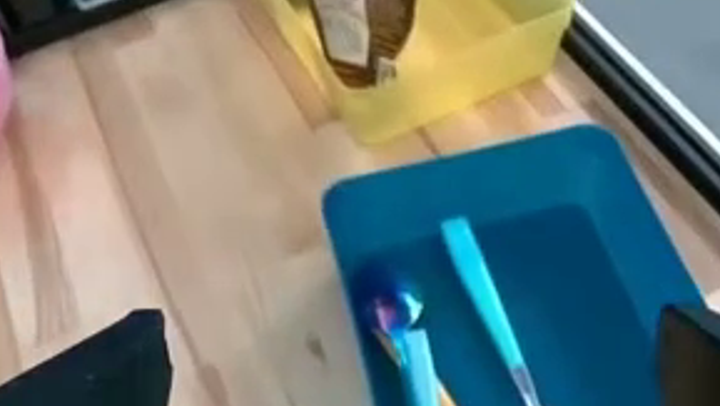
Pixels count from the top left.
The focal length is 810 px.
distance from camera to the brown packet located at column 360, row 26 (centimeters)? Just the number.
55.7

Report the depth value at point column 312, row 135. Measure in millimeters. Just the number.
608

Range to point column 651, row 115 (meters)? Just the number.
0.578

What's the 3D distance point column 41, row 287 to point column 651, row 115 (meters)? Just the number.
0.438

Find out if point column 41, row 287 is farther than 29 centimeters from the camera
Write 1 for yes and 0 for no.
1

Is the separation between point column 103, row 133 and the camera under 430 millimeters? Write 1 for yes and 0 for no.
0

